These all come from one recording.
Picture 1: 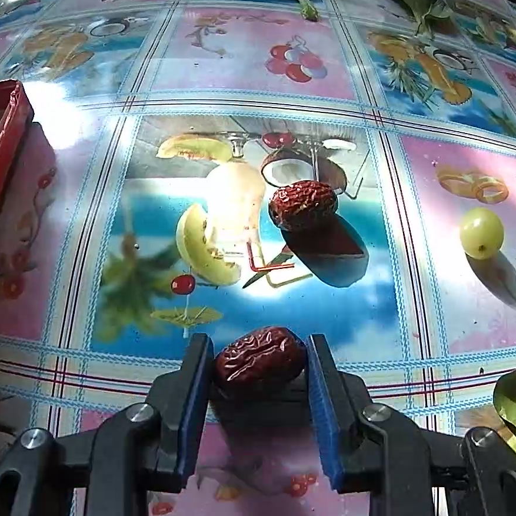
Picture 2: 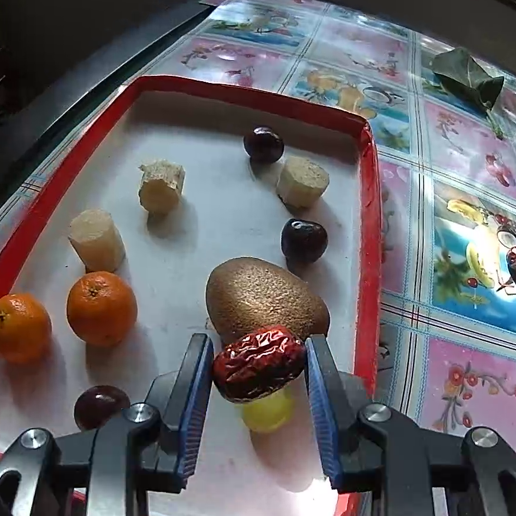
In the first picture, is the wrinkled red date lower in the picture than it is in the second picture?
no
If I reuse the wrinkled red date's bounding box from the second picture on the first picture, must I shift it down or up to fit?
up
